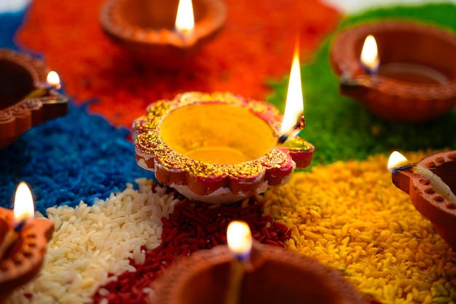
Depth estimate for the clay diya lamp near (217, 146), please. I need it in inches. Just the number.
15.5
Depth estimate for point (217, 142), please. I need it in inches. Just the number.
15.5
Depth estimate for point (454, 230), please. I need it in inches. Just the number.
12.8
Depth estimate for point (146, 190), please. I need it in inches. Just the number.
14.7
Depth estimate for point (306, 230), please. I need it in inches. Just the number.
14.1
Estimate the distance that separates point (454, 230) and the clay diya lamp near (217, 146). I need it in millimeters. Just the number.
118
